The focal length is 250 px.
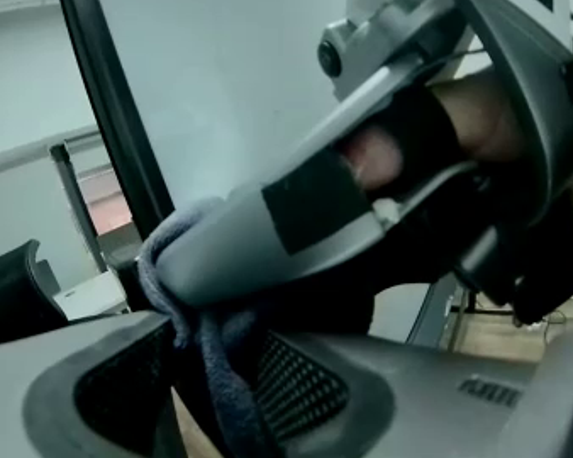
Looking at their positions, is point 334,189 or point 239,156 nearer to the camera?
point 334,189

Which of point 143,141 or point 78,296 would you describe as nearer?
point 143,141

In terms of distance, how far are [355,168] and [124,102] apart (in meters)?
0.10

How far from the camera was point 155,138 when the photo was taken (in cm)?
10.7

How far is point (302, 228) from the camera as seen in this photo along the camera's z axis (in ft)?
0.24

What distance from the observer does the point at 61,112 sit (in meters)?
1.17

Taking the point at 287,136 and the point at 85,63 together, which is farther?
the point at 287,136

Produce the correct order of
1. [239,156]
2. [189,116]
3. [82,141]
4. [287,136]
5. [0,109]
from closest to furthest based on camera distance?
[189,116]
[239,156]
[287,136]
[0,109]
[82,141]

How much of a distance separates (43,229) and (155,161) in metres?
1.89

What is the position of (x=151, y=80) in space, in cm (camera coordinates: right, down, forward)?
(-6.6, -7.6, 10.4)

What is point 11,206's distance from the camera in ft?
3.36

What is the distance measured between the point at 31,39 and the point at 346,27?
7.253 ft

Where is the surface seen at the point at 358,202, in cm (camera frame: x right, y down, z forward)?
(2.0, -0.7, 7.2)

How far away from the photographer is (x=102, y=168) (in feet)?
5.15

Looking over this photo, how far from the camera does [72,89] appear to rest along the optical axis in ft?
3.89

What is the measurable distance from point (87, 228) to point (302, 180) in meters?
1.98

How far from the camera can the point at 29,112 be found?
39.02 inches

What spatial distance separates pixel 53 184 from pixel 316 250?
196.8 cm

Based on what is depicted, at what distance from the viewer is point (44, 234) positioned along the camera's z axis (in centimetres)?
122.8

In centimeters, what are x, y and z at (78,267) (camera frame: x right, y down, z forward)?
(-144.2, 33.4, 144.0)

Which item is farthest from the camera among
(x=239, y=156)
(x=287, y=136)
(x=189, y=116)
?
(x=287, y=136)

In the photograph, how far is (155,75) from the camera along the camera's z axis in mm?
105

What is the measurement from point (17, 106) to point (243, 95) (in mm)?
1939
